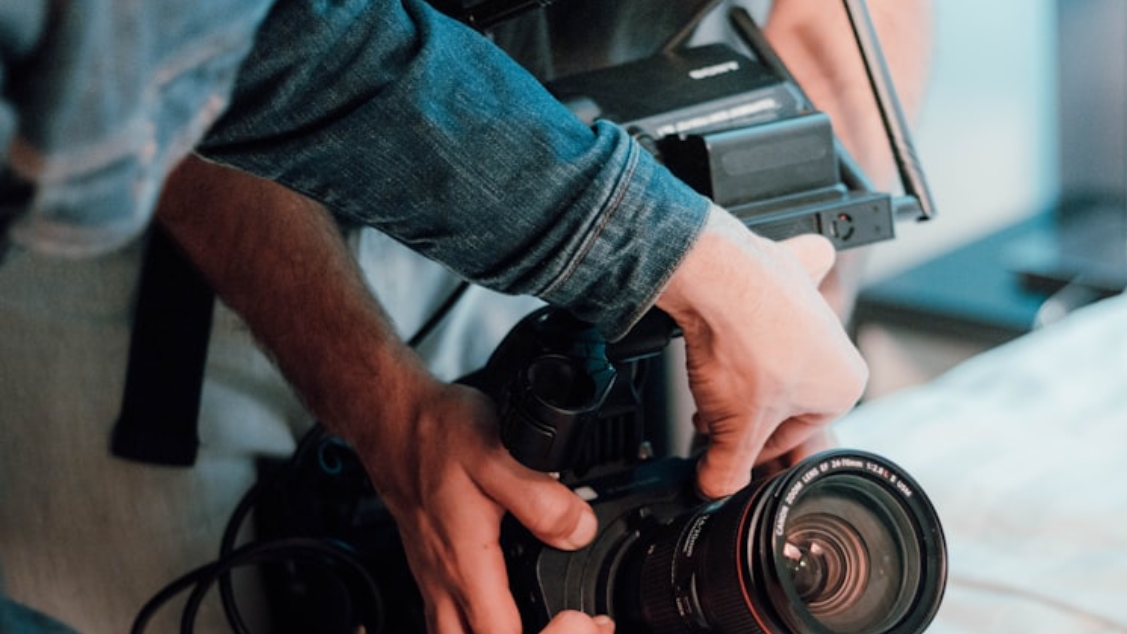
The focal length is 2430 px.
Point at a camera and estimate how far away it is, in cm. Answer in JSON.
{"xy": [648, 507], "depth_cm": 106.9}
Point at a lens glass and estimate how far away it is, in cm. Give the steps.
Location: (852, 556)
Endpoints: (828, 480), (876, 633)
Size in pixels = sqrt((876 - 828)^2 + (633 - 480)^2) = 160 px
True size ≈ 6.8 cm
Depth = focal length * true size / size in pixels = 2430 * 6.8 / 160 = 103.3 cm
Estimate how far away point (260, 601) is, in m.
1.307
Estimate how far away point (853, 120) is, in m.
1.353
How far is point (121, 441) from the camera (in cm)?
125.1
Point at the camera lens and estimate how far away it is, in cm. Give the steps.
Location: (794, 572)
Endpoints: (640, 615), (940, 530)
Size in pixels = sqrt((940 - 640)^2 + (615 - 530)^2) = 312 px
True size ≈ 13.0 cm
Depth = focal length * true size / size in pixels = 2430 * 13.0 / 312 = 101.2 cm
